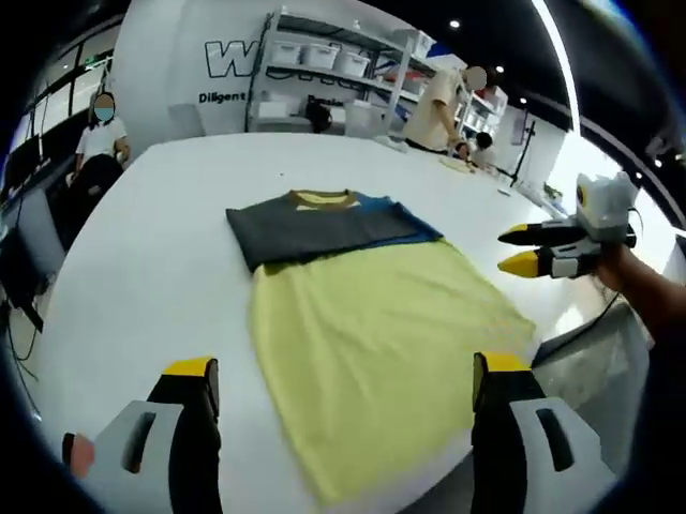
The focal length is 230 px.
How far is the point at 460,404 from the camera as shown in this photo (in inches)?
6.57

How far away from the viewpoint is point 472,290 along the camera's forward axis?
1.006 ft

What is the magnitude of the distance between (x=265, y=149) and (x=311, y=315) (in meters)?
0.64

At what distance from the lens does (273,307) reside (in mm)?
212

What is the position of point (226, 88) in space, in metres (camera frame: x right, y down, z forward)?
(-1.286, -1.778, 1.645)

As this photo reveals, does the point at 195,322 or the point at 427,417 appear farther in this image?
the point at 195,322

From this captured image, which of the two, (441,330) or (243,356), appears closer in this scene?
(243,356)

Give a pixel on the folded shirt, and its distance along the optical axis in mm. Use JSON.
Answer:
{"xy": [322, 223], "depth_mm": 345}

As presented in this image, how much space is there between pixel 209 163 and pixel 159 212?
27.3 cm

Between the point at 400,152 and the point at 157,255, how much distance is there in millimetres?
1145

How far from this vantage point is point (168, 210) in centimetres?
29.7

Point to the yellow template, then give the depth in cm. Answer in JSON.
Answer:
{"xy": [375, 343], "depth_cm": 21.0}

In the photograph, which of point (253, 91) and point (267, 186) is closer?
point (267, 186)

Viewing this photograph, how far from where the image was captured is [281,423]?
132 millimetres

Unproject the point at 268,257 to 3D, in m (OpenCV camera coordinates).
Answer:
(-0.091, 0.001, 0.247)

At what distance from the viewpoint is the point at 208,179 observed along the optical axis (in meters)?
0.41

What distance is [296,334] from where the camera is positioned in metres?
0.20

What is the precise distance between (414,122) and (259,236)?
1.56 metres

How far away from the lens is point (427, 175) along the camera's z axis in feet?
2.66
